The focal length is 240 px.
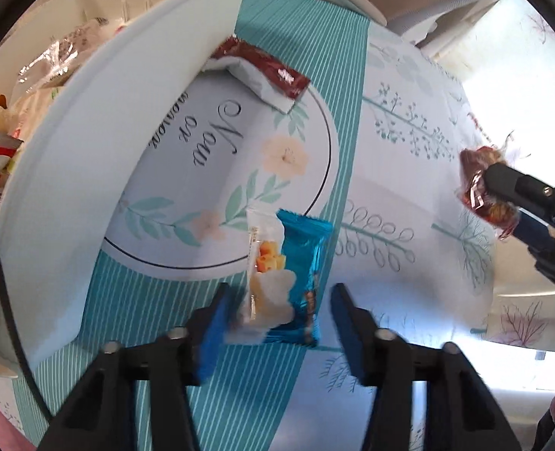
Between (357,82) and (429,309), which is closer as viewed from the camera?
(429,309)

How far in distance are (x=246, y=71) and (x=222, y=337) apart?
6.83 inches

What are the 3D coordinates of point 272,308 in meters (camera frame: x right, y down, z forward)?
(-0.002, 0.037, 0.101)

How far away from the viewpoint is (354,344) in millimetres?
78

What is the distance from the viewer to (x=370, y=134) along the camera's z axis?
0.578 ft

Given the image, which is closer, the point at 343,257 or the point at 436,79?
the point at 343,257

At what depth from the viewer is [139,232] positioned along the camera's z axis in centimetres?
12.2

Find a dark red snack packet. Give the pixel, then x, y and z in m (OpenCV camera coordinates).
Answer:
(261, 74), at (-0.012, -0.114, 0.151)

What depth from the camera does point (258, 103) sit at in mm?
159

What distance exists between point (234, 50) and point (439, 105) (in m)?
0.258

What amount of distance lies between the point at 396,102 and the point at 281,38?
0.135 m

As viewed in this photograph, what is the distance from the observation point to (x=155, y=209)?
0.418 feet

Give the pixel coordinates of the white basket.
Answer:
(89, 162)

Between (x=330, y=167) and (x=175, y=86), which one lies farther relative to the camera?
(x=330, y=167)

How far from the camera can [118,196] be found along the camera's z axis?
0.363 ft

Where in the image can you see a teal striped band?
[303, 47]

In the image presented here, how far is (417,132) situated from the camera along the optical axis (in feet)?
0.637

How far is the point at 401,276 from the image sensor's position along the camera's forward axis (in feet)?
0.507

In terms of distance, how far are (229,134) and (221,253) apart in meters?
0.079

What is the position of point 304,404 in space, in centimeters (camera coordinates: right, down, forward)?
(1.8, 11.7, 12.1)
